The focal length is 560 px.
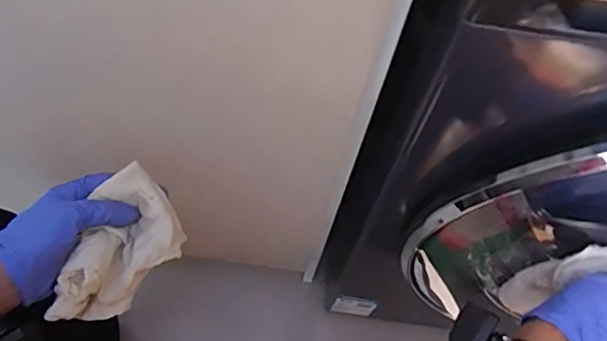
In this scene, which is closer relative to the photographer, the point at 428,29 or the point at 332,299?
the point at 428,29

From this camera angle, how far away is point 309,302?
1.195 meters

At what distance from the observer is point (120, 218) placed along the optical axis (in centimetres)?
47.6

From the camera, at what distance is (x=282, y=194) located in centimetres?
104.4

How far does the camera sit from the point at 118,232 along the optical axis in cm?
48.0

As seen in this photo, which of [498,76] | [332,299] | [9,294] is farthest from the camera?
[332,299]

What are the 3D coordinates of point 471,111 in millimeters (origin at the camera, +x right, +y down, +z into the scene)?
(170, -59, 574)

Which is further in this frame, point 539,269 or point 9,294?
point 539,269

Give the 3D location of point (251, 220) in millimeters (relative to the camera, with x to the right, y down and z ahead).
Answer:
(-99, 96, 1044)

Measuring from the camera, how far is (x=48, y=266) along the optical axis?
1.450 feet

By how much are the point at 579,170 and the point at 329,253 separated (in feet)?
1.412

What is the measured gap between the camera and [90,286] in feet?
1.469

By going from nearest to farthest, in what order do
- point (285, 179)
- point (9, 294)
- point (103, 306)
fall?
1. point (9, 294)
2. point (103, 306)
3. point (285, 179)

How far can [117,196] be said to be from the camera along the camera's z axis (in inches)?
18.93

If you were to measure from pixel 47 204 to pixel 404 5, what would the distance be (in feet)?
1.080

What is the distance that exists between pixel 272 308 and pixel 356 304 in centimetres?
38.4

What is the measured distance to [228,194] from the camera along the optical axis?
1064mm

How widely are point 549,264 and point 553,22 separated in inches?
9.82

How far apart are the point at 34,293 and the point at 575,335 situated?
432mm

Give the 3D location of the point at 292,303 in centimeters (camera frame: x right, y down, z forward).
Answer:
(-2.5, 29.1, 120.2)

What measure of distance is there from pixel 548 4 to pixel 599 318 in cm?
25.2

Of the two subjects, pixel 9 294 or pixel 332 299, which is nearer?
pixel 9 294

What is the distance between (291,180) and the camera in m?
1.034
